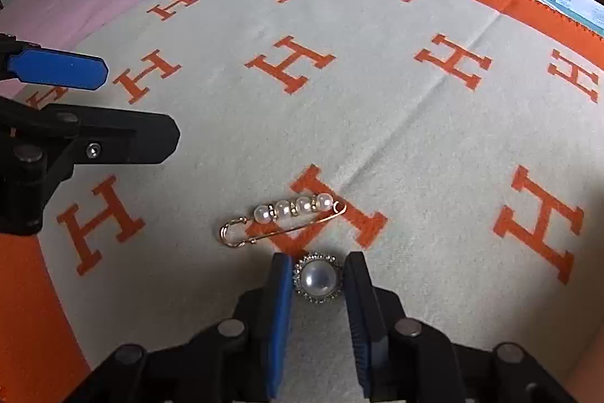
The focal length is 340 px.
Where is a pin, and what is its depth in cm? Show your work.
Position in the image: (277, 211)
Edges: (220, 234), (338, 200)
Span in pixels = sqrt((338 - 220)^2 + (234 - 200)^2) = 123 px
Real span: about 5.3 cm
Distance = focal length * real span / span in pixels = 340 * 5.3 / 123 = 14.7 cm
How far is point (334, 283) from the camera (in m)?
0.125
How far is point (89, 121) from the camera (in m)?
0.085
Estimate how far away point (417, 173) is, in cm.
15.4
